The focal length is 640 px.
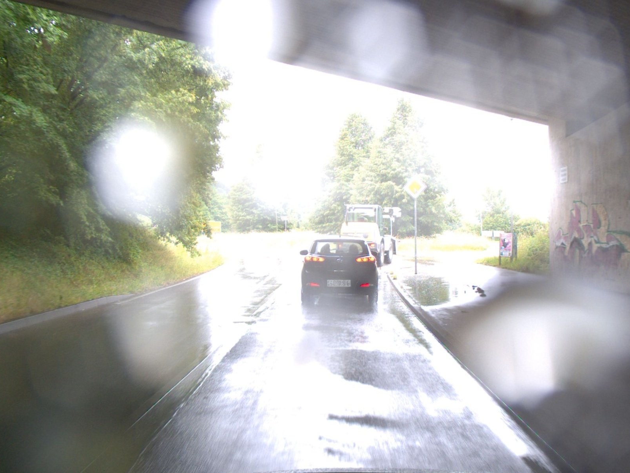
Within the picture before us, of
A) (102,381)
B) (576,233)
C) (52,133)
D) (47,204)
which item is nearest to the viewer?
(102,381)

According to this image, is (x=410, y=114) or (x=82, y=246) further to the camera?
(x=410, y=114)

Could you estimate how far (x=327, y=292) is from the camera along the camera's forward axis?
43.8 ft

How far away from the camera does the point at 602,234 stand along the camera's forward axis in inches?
591

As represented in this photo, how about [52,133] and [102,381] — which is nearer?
[102,381]

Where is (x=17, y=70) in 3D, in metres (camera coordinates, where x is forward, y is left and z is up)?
(14.81, 6.77, 3.60)

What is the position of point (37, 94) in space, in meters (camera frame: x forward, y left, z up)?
(15.31, 6.54, 3.19)

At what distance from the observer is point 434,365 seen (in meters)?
7.38

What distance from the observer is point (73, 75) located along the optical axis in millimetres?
16729

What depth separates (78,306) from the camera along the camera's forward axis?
12528 millimetres

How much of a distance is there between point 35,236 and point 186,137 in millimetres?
5255

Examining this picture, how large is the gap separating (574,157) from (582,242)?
2.21 m

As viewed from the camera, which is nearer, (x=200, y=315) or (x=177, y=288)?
(x=200, y=315)

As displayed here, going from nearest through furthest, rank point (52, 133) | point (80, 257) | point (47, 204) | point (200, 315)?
point (200, 315) < point (52, 133) < point (47, 204) < point (80, 257)

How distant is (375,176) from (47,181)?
37490 mm

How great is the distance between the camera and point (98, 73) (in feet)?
51.9

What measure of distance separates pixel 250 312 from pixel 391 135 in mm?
42906

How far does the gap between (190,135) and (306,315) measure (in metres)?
7.40

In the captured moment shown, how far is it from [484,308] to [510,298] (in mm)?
1752

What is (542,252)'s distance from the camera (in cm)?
2175

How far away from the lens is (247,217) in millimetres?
76463

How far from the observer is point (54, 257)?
59.1 feet

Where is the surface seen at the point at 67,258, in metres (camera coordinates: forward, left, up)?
(18.76, 7.14, -0.61)
